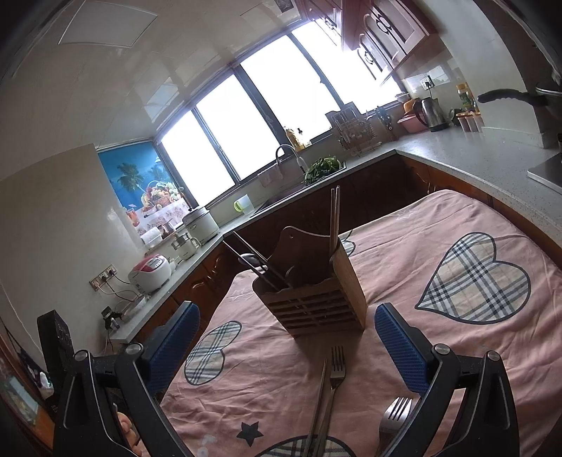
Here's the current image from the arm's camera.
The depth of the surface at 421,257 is 0.364 meters.
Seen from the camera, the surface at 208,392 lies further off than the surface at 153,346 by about 0.263 meters.
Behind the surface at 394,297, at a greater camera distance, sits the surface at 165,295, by 0.746 meters.
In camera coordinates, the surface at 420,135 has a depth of 1.096 meters.
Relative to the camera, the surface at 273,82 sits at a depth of 1.723 meters.
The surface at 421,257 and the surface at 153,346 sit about 0.435 meters from each other.
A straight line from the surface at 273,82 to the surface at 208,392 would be 2.327 meters long.
